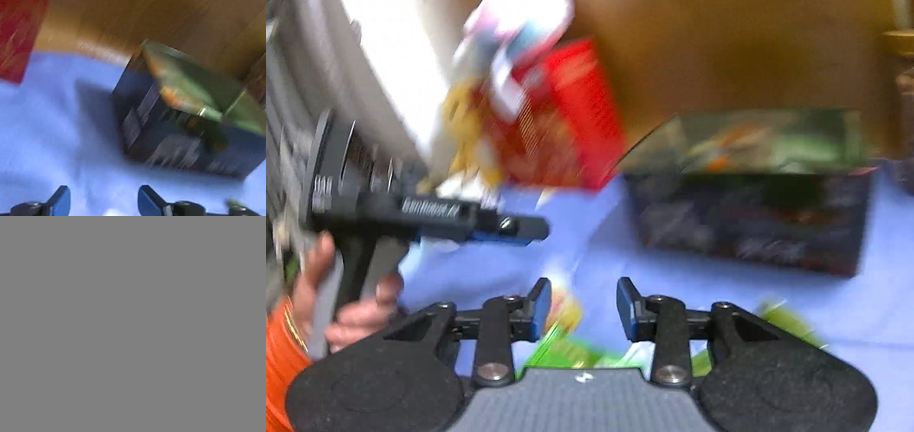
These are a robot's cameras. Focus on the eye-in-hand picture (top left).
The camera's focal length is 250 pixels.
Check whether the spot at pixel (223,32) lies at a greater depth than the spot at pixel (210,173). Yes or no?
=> Yes
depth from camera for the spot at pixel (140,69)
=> 27.7 centimeters
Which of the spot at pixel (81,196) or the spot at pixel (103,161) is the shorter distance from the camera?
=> The spot at pixel (81,196)
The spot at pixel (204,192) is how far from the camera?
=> 27.6 centimeters
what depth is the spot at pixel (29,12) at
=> 20.2 centimeters
